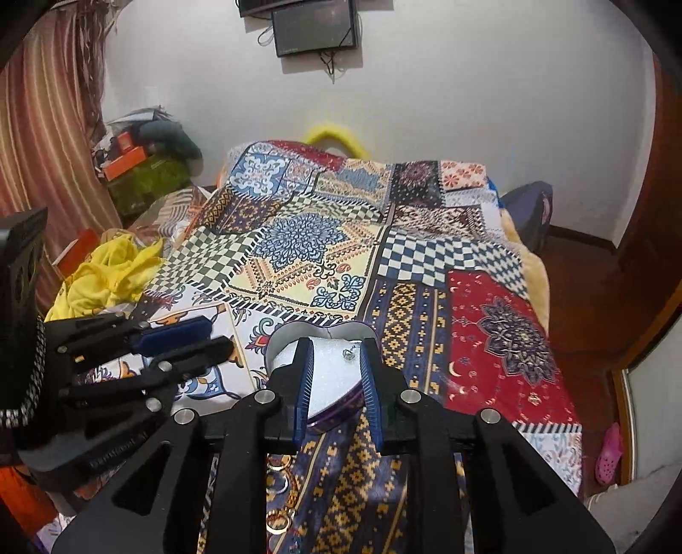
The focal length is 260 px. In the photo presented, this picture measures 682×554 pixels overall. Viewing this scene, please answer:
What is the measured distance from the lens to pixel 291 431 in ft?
0.22

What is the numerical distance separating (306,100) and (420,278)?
1.28 metres

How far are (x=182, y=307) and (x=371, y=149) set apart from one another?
1288 mm

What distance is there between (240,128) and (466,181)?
1334mm

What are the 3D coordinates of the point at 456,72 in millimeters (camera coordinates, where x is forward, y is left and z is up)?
(845, -586, 989)

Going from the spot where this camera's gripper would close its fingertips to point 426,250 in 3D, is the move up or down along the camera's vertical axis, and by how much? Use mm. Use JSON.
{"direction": "up", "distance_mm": 79}

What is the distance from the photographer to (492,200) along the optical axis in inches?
20.40

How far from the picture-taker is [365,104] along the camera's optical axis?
43.21 inches

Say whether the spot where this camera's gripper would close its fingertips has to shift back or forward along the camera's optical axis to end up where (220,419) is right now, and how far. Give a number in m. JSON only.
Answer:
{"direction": "back", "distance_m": 0.063}

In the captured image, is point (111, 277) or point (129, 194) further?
point (129, 194)

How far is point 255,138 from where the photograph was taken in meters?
1.34

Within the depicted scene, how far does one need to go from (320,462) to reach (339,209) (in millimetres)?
476

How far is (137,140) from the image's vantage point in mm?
1074

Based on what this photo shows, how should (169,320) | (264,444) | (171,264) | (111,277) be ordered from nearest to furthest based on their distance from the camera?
(264,444) < (169,320) < (171,264) < (111,277)

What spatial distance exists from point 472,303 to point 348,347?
149mm

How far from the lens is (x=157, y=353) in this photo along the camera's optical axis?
137mm

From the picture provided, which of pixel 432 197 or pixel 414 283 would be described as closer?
pixel 414 283

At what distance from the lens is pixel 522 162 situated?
3.426 feet

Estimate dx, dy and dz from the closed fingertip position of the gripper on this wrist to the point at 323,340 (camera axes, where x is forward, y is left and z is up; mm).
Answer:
(110, 9, -18)

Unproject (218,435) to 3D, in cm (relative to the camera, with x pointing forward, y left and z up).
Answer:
(6.1, 3.3, -4.4)

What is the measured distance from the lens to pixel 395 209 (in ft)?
1.91

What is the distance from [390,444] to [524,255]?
47.3 centimetres

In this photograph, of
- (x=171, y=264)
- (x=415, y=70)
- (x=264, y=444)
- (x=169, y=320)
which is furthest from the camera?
(x=415, y=70)

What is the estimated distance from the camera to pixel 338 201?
563 mm

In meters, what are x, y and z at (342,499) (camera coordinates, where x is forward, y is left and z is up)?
(0.141, -0.007, -0.156)

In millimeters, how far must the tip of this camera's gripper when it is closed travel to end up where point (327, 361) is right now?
97

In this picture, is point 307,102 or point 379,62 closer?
point 379,62
